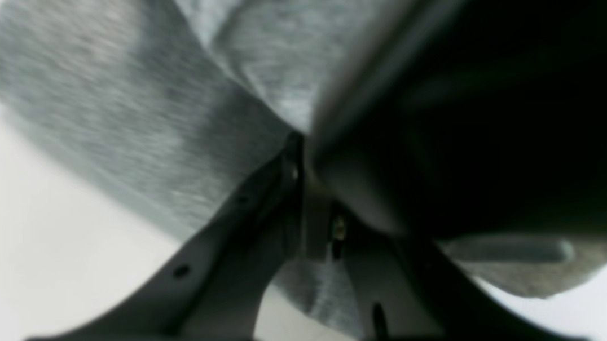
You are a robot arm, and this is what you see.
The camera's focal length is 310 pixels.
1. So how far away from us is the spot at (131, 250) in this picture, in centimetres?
13.3 centimetres
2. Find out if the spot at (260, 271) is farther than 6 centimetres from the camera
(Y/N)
Y
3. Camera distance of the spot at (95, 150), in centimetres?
10.8 centimetres
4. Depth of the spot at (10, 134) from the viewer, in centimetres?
13.7 centimetres
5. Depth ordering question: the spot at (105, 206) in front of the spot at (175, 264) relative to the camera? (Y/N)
N
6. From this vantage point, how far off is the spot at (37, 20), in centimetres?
10.1 centimetres
